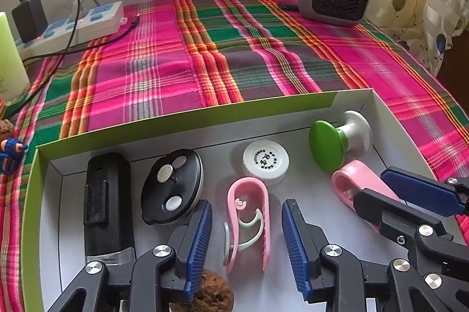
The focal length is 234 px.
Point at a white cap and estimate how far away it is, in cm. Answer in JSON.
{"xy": [265, 160], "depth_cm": 12.9}
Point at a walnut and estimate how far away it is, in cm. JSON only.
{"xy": [209, 299], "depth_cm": 8.1}
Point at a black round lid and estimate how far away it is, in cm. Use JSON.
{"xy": [173, 186], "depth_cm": 11.4}
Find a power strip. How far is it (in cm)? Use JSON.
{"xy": [83, 20], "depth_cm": 23.0}
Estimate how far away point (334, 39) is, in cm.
28.1
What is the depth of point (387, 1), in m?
0.44
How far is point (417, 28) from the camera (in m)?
0.48
